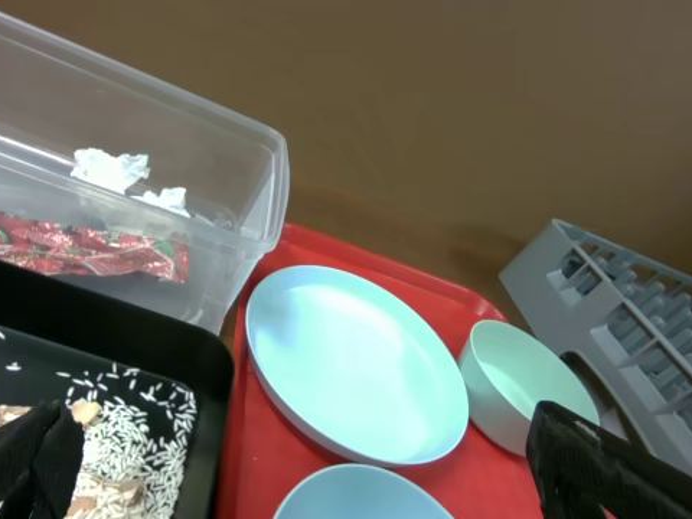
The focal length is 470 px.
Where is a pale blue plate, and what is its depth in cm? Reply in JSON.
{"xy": [356, 368], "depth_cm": 36.3}
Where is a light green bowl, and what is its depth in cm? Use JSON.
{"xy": [516, 375], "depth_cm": 43.1}
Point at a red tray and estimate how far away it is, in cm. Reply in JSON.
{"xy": [479, 482], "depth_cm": 32.7}
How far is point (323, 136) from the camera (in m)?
0.586
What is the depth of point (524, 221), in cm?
67.3
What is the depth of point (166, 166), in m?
0.408
